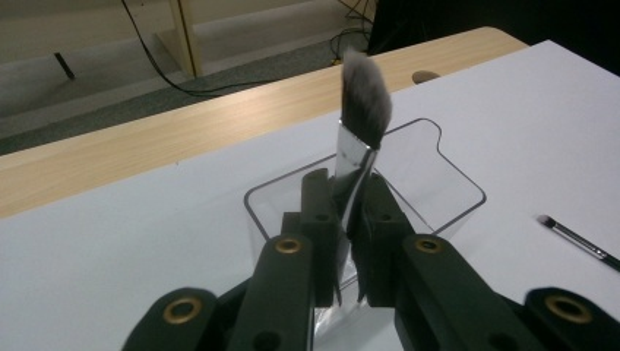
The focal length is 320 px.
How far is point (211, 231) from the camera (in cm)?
24.6
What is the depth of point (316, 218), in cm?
7.9
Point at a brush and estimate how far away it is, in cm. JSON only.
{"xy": [367, 104], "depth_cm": 7.5}
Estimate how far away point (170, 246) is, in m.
0.23
